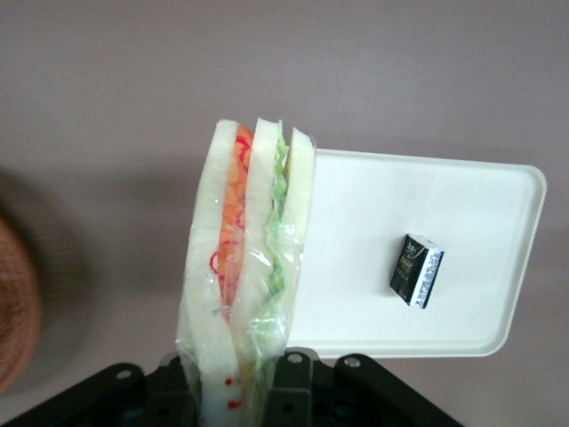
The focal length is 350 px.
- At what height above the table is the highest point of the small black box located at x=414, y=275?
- approx. 53 millimeters
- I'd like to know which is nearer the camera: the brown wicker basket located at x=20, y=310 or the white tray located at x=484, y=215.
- the brown wicker basket
